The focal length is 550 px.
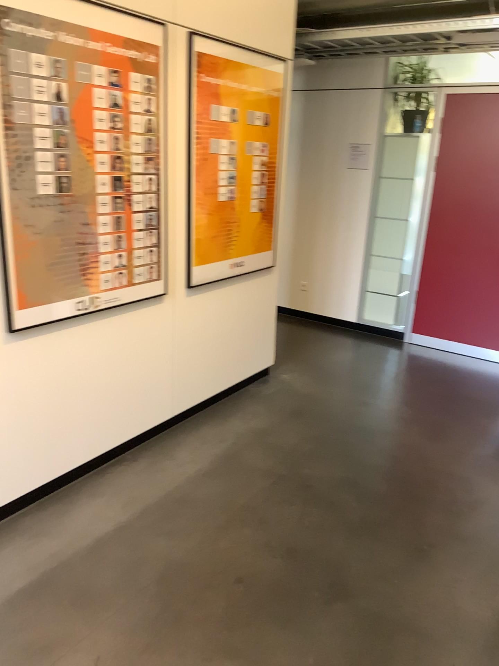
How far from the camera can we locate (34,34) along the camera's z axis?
2.07 m

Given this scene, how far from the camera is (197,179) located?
3.06 m

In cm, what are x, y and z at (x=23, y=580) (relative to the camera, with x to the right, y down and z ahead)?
(-85, 96, 209)

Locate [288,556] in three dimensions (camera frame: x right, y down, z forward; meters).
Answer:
(0.17, 0.95, 2.29)

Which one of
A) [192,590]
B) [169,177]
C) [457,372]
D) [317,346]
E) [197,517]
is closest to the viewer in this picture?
[192,590]

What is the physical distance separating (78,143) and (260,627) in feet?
6.58

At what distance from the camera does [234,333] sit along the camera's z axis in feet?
12.2

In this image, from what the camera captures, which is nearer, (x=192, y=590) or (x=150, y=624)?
(x=150, y=624)

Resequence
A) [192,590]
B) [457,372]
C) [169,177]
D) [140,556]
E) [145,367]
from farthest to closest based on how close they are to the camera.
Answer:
[457,372], [145,367], [169,177], [140,556], [192,590]

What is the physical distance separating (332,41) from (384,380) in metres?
2.38

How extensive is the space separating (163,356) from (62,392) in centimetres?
70

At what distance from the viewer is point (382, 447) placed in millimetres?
3203

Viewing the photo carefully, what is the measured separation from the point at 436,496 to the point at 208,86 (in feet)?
7.96

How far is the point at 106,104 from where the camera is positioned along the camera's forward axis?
7.90ft

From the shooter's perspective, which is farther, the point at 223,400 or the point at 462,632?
the point at 223,400

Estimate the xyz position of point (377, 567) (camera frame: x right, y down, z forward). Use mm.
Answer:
(521, 979, 2248)

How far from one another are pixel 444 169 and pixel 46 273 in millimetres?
3478

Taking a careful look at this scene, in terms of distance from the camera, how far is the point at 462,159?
4457mm

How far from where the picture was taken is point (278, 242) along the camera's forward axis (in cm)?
500

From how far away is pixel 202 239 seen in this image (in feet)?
10.6

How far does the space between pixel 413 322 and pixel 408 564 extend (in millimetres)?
2963

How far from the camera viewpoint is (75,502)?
8.41ft
